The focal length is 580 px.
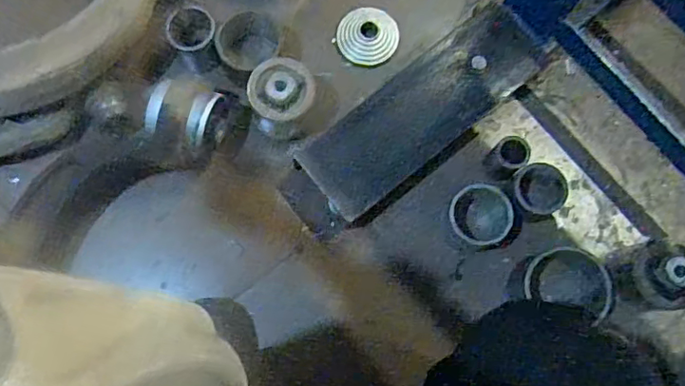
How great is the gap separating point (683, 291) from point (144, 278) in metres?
0.59

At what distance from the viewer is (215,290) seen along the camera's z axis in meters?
0.66

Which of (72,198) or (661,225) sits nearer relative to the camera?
(72,198)

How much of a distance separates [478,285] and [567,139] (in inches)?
8.97

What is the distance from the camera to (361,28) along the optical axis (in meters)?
0.74

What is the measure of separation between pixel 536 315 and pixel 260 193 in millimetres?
340

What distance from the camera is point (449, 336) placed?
650mm

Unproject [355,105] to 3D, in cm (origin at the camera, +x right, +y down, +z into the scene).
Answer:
(1.5, -10.3, 69.0)

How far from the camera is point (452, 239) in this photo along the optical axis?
0.66m

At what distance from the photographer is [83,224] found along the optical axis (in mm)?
654

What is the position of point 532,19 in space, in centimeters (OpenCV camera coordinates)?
(22.4, -20.5, 70.9)

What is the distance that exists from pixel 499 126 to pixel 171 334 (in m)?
0.59

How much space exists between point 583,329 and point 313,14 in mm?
500

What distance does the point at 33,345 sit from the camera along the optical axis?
169mm

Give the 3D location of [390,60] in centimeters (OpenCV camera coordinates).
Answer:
(5.9, -16.5, 73.7)

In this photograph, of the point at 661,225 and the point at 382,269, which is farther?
the point at 661,225

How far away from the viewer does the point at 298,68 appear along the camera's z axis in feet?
2.13

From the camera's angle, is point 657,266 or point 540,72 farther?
point 540,72

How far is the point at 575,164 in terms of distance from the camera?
72.5 cm

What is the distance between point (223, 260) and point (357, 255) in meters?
0.16

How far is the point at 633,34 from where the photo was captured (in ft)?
2.55
